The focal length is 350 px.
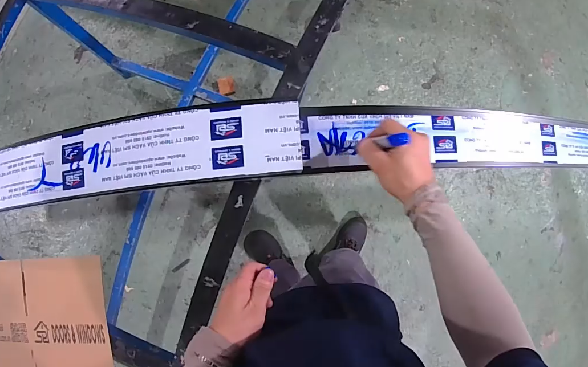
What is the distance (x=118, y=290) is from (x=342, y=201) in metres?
0.96

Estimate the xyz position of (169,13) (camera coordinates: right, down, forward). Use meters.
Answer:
(-0.239, -0.327, 0.579)

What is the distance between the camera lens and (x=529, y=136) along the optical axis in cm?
55.9

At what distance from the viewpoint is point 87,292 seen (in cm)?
55.7

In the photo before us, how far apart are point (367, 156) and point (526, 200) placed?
151.8 centimetres

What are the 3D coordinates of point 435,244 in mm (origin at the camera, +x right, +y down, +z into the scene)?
(173, 72, 401)

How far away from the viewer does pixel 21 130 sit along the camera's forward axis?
136.4 centimetres

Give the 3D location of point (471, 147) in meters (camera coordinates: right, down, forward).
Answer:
(0.302, -0.070, 0.548)

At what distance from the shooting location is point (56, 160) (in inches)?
17.90

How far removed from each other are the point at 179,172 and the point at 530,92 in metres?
1.83

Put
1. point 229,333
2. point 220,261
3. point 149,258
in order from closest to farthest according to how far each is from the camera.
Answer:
point 229,333
point 220,261
point 149,258

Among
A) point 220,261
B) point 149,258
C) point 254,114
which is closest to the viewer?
point 254,114

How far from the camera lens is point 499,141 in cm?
55.2

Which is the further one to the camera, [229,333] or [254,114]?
[254,114]

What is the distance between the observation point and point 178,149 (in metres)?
0.47

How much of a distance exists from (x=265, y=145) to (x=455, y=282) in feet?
0.99

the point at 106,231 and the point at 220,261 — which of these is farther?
the point at 106,231

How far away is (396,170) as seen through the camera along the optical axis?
0.43 meters

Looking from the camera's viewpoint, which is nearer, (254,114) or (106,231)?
(254,114)

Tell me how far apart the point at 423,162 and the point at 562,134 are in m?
0.41

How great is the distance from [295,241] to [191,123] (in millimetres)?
993

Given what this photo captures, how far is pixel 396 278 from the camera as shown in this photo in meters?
1.42

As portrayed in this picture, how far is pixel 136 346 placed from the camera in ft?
1.83
